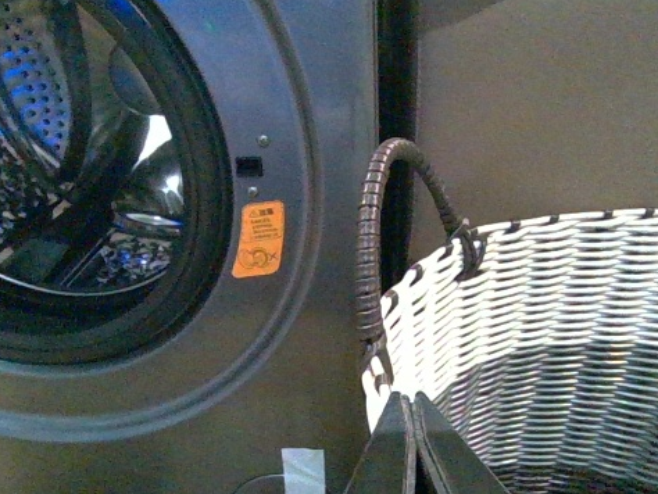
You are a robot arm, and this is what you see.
Q: What's the z-distance of pixel (x=65, y=362) from the camera? In cm, please. Format: JSON
A: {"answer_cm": 50.3}
Q: Determine the distance from pixel (x=653, y=39) to the dark-brown handle at (x=369, y=208). In cm, please. Format: JSON
A: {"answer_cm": 24.4}
Q: Find a washing machine and give the pixel. Format: JSON
A: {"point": [308, 108]}
Q: How far back from the lens is pixel (x=281, y=303)? In cm, please. Format: JSON
A: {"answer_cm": 44.1}
